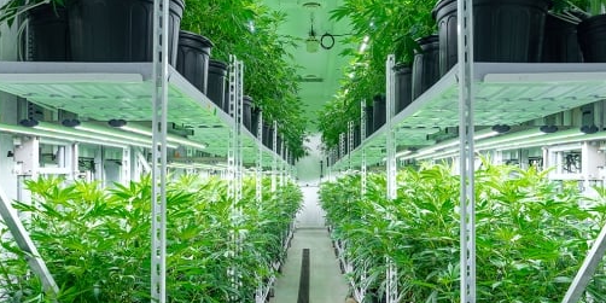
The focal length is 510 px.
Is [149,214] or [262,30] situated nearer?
[149,214]

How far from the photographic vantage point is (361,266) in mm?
2591

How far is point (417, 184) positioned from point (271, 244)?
4.35 feet

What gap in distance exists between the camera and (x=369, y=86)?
4.46 metres

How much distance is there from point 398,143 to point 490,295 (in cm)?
245

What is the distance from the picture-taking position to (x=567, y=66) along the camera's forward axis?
1300 millimetres

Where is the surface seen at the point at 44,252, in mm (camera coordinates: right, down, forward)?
(-712, 279, 1398)

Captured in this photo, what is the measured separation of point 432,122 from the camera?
7.88 feet

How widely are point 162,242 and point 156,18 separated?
563 millimetres

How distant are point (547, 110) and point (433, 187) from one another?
1.69 ft

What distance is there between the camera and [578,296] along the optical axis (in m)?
1.16

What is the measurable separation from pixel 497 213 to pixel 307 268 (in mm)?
5500

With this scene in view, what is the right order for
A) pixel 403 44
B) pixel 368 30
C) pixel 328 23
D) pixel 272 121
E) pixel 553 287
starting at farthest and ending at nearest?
pixel 328 23
pixel 272 121
pixel 368 30
pixel 403 44
pixel 553 287

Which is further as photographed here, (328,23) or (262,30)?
(328,23)

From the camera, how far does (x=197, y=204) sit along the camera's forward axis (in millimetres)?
2093

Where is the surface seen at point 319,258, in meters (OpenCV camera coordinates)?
(0.26, 1.69, 7.89)

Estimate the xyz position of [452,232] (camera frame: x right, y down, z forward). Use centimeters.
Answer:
(49, 27, 165)

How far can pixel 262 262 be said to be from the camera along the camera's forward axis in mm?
2816

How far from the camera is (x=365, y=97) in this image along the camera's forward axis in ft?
16.2

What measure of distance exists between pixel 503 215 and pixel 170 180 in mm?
1730

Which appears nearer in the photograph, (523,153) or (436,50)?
(436,50)

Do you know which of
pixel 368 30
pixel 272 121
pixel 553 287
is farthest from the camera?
pixel 272 121

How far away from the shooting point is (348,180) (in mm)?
5310
